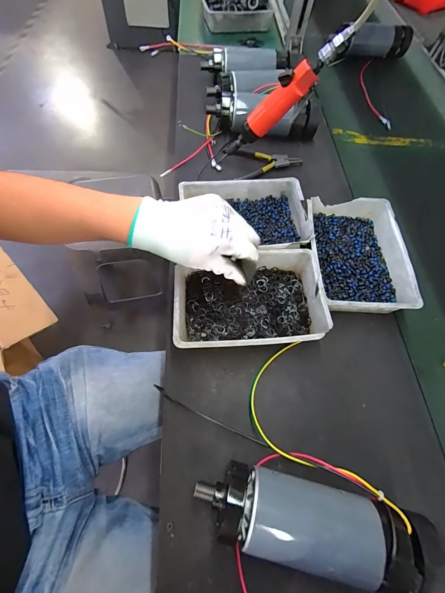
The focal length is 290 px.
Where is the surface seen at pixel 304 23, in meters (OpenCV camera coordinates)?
(0.224, -0.744, 0.765)

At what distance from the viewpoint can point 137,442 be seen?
0.518 meters

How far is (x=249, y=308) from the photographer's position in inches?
16.44

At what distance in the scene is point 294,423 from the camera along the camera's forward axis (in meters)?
0.376

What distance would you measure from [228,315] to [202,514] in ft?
0.769

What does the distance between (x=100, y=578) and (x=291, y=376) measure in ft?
1.227

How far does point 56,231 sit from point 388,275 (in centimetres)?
47.8

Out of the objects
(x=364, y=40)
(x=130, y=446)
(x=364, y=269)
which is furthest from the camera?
(x=364, y=40)

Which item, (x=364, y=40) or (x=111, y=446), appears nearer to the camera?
(x=111, y=446)

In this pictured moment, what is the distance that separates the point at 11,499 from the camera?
0.370 metres

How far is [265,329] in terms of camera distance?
405mm

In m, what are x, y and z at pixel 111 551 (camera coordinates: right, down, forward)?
(-0.160, 0.369, 0.423)

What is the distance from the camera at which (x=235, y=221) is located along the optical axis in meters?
0.325

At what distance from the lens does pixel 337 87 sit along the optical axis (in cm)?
79.1

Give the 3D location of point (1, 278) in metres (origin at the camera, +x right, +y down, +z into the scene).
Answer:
(-0.693, -0.059, 0.891)

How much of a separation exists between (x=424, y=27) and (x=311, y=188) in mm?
1195

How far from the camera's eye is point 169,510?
325 millimetres

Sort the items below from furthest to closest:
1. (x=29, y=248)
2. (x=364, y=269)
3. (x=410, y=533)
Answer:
(x=29, y=248)
(x=364, y=269)
(x=410, y=533)

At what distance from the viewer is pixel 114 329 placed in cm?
120.1

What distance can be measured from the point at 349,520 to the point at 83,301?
1.290 meters

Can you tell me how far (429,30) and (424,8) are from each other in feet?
0.265

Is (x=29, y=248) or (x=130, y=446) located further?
(x=29, y=248)

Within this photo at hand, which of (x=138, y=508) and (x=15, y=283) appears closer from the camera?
(x=138, y=508)
